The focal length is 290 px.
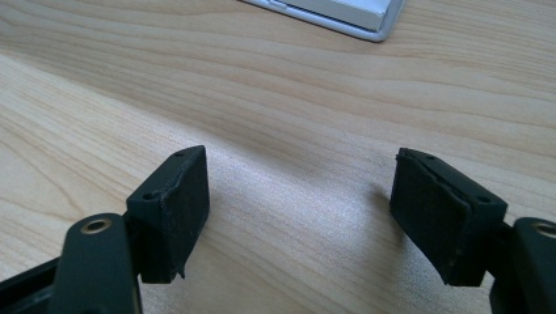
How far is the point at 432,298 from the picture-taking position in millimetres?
91

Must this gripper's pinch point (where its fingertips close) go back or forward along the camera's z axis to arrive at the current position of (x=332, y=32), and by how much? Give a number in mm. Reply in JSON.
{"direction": "forward", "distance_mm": 38}

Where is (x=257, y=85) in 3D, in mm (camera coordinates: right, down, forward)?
(-9, -33, 133)

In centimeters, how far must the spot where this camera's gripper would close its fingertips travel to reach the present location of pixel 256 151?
2.0

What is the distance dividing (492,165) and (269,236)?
0.09 m

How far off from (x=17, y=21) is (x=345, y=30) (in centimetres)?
17.6

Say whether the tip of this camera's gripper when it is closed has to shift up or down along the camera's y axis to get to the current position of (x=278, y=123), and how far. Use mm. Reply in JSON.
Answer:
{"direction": "up", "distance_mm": 21}

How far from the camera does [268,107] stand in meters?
0.13

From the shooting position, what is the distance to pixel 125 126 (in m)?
0.12

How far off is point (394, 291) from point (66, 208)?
119 mm

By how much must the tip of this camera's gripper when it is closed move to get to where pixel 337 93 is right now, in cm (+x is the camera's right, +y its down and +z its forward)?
(1.9, -3.6, 1.9)

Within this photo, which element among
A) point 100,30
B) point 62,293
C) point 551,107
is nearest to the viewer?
point 62,293

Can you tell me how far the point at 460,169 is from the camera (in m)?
0.11

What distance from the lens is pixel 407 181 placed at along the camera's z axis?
0.08 m

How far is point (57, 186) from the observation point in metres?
0.11

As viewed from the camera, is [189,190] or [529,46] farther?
[529,46]

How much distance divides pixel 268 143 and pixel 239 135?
0.042 feet

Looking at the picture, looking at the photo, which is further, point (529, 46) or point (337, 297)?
point (529, 46)

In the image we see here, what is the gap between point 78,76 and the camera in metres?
0.14

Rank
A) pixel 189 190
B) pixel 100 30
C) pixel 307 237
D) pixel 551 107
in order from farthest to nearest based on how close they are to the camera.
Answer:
pixel 100 30
pixel 551 107
pixel 307 237
pixel 189 190

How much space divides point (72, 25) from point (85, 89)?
0.05m

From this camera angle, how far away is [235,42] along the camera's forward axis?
14.7 centimetres

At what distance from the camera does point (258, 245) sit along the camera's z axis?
0.10 meters

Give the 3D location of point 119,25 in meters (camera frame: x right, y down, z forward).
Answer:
(-0.085, -0.071, 0.152)

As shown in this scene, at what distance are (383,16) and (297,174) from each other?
8.8cm

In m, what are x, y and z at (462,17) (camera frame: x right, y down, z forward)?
(0.103, -0.078, 0.158)

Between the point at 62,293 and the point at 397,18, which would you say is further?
the point at 397,18
